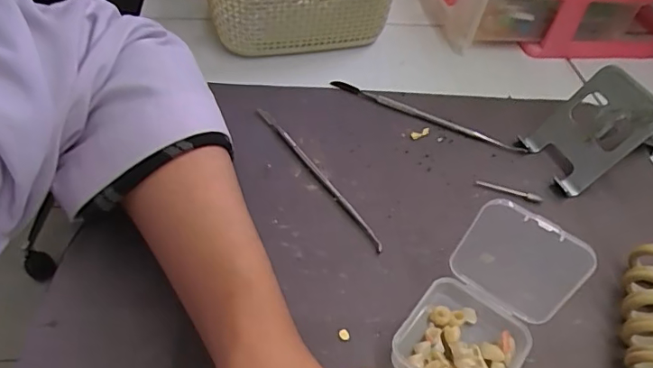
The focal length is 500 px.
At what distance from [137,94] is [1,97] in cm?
6.3

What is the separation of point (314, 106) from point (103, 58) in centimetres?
16.5

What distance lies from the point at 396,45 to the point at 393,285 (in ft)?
0.860

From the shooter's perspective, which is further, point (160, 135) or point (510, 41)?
point (510, 41)

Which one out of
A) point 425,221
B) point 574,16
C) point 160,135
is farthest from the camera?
point 574,16

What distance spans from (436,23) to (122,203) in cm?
36.6

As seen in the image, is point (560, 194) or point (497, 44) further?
point (497, 44)

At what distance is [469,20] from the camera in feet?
1.481

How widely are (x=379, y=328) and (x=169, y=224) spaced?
0.395 ft

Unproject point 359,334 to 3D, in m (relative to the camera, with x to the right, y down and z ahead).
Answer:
(0.017, 0.078, 0.264)

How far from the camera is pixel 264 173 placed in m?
0.340

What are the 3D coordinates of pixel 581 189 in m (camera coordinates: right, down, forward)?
(0.174, 0.004, 0.345)

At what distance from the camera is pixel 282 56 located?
43.6 centimetres

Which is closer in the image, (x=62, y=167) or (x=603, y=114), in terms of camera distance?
(x=62, y=167)

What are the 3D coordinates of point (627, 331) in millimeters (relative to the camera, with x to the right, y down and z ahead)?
(155, 76, 261)

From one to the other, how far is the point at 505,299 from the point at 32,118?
24.8 cm

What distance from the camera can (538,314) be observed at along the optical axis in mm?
252

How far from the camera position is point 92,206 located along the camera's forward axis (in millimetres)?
264

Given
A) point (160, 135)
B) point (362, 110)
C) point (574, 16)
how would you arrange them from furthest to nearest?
point (574, 16), point (362, 110), point (160, 135)

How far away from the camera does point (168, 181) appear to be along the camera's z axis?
25.2 cm

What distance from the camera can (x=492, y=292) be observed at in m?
0.261

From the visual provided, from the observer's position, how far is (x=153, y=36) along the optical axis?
0.975 ft

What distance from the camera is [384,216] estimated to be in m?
0.319
